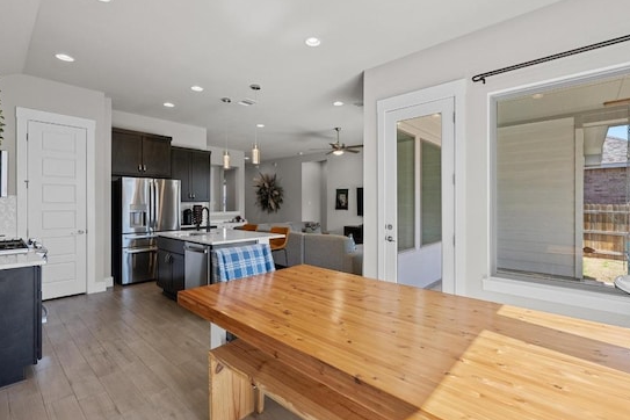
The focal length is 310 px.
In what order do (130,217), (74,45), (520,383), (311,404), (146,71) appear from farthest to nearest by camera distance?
(130,217)
(146,71)
(74,45)
(311,404)
(520,383)

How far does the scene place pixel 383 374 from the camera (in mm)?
962

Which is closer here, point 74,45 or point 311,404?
point 311,404

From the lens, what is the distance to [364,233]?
3.45 metres

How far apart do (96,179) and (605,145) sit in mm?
5680

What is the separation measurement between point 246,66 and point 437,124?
2126mm

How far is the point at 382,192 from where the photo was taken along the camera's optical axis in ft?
10.7

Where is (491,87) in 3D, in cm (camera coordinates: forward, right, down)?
(254, 148, -103)

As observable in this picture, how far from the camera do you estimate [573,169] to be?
226cm

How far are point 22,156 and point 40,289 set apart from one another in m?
2.34

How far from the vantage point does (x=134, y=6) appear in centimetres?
241

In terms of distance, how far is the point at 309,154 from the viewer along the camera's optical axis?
940cm

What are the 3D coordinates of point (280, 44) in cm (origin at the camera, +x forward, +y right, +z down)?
(293, -32, -155)

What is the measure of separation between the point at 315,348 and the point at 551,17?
2.85 meters

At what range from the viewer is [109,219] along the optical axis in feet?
15.8

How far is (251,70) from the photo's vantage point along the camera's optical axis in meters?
3.53

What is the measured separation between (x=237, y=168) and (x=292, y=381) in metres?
7.92

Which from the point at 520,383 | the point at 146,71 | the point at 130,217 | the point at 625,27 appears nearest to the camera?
the point at 520,383

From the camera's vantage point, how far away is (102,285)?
4.60 metres

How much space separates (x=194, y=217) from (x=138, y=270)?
1385 mm

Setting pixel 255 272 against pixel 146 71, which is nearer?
pixel 255 272

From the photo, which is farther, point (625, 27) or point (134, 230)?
point (134, 230)

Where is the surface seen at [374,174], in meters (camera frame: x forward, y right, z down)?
(3.37, 0.65, -0.39)
